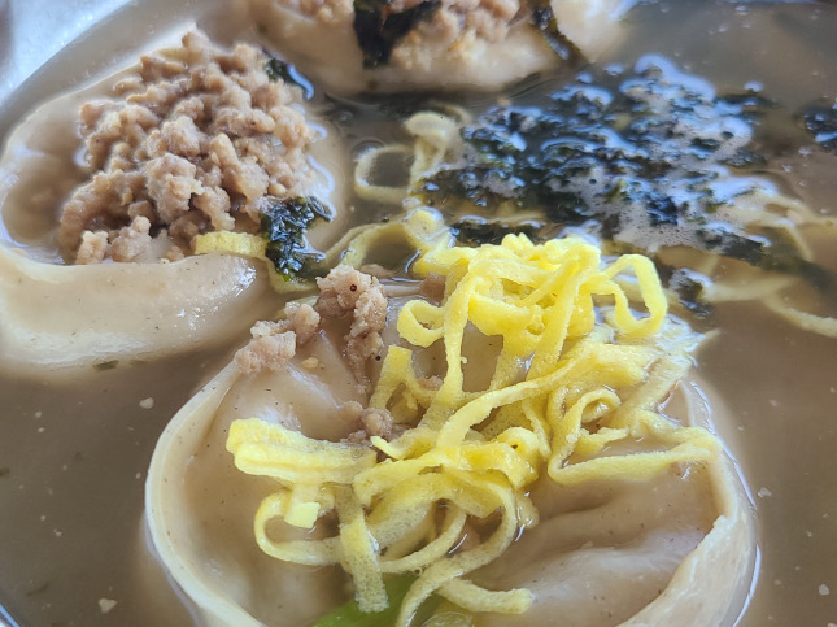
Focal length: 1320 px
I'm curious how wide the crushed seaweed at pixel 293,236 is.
0.4 in
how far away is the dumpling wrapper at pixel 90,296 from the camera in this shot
7.8 in
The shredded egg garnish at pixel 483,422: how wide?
1.6 in
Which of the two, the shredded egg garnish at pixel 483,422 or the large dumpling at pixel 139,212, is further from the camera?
the large dumpling
